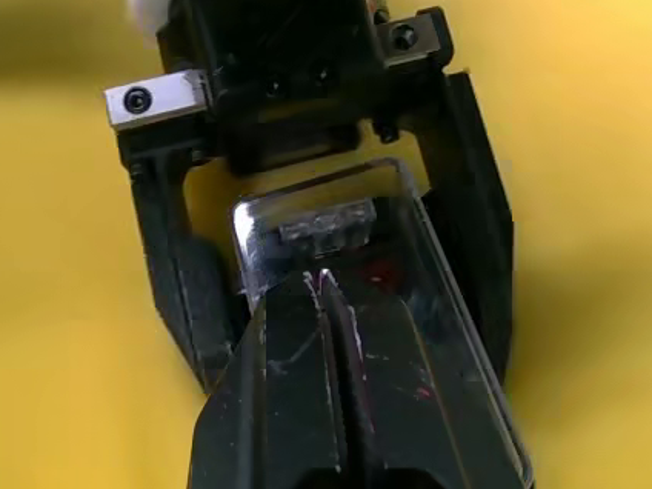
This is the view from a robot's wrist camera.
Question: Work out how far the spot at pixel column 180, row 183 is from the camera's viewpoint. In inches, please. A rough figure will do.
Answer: Somewhere near 5 inches.

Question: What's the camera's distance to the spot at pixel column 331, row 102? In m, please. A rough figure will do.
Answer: It's 0.14 metres away.

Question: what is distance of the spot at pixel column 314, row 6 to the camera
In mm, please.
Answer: Approximately 121 millimetres.

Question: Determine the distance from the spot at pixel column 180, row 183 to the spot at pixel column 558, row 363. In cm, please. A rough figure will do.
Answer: That's roughly 9 centimetres.

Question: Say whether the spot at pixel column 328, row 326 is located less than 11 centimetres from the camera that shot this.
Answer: Yep.

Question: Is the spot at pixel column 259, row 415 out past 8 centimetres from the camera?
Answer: Nope.

